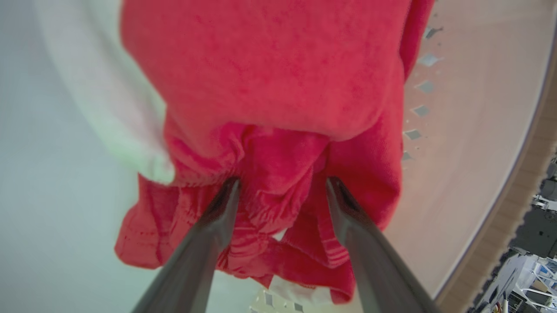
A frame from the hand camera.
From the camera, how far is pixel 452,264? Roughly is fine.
3 inches

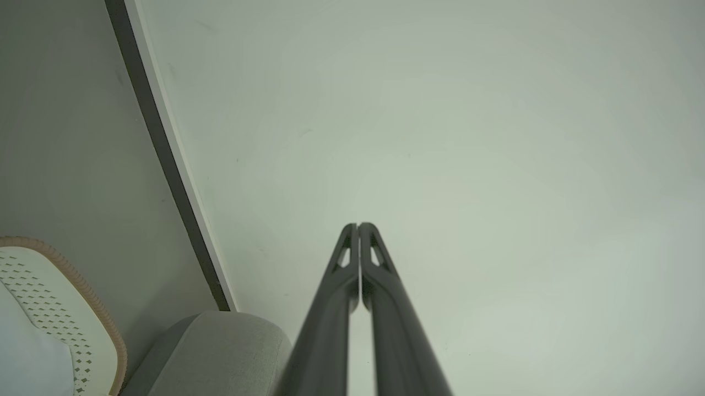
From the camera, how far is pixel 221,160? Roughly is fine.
26 inches

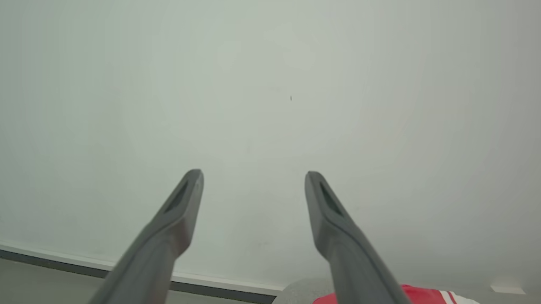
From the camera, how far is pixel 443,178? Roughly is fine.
22 inches

